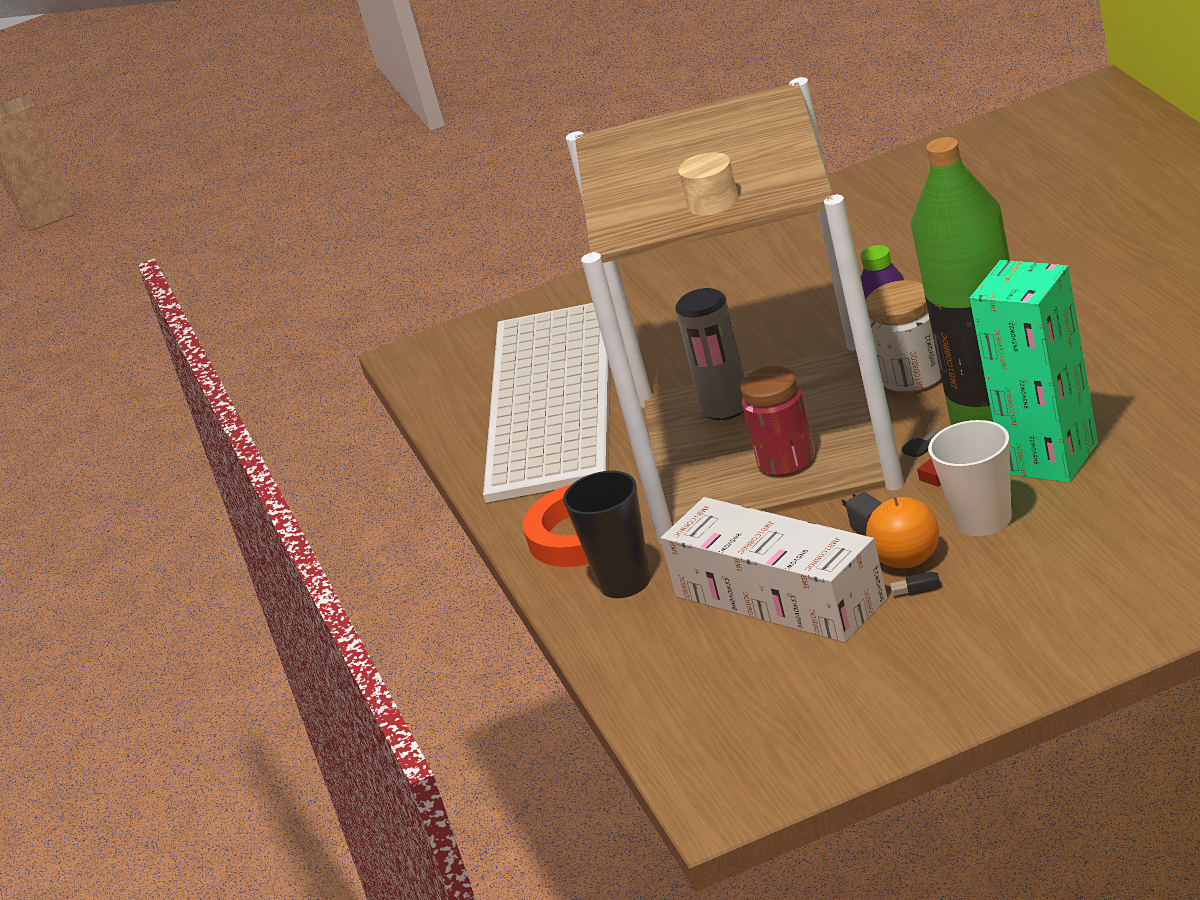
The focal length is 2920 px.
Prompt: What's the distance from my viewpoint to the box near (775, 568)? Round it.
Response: 2.7 meters

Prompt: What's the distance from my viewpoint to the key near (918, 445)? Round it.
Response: 2.9 meters

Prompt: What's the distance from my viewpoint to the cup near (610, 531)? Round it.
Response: 2.8 meters

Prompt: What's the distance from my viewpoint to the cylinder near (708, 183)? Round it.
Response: 2.7 meters

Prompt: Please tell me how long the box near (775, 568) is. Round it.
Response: 0.2 meters

